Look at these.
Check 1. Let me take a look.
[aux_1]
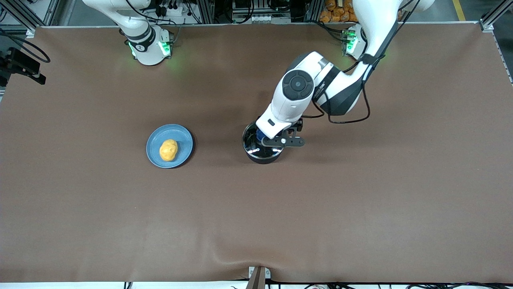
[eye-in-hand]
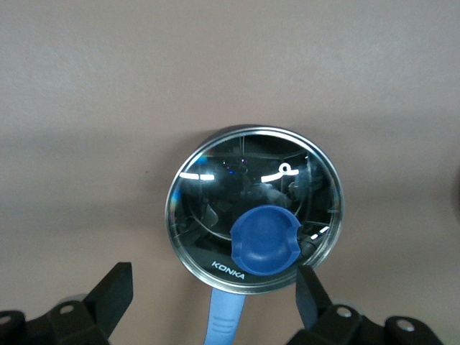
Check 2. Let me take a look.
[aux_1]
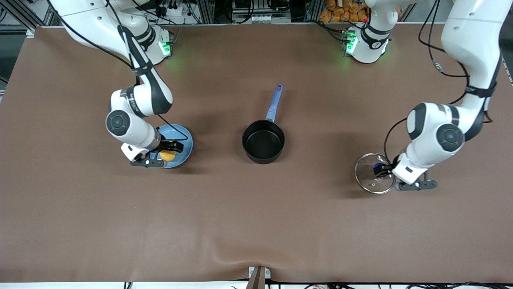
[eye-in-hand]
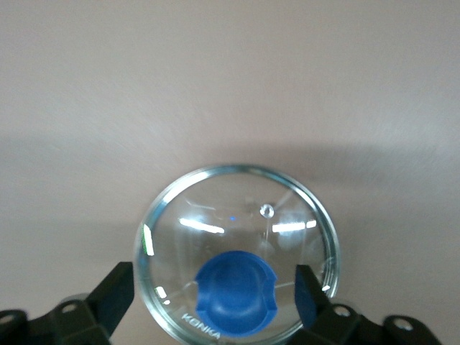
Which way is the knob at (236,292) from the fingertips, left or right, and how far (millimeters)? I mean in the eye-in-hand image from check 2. Right by 13 millimetres.
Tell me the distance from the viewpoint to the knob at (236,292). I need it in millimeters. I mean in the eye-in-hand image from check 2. 182 millimetres.
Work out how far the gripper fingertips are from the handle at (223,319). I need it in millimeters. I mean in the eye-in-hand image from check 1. 157 millimetres.
